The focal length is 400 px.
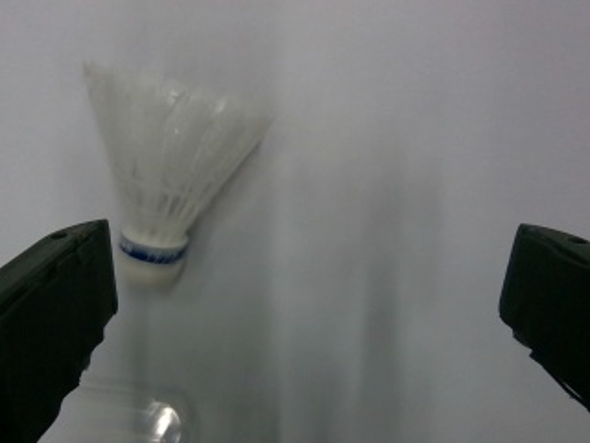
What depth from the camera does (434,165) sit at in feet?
0.530

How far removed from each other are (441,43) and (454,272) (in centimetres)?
9.0

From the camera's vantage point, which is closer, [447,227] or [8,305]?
[8,305]

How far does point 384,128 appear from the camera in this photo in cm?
16.2

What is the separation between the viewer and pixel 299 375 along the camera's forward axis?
0.167 meters

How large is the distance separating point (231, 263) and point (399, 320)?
0.237ft

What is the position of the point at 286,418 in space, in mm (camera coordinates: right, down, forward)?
(-4, 82, 167)

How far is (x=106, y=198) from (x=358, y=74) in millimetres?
119

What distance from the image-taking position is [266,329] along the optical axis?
167 mm

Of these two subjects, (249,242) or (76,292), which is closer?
(76,292)

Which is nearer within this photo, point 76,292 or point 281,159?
point 76,292

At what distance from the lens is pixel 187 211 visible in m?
0.163

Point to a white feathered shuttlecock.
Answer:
[166, 174]

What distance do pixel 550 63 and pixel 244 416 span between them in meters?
0.186

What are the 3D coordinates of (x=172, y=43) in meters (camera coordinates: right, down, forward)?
(-0.052, -0.076, 0.167)

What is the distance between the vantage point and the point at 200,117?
165mm

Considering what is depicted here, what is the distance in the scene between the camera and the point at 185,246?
0.158 m

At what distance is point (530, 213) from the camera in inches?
6.30
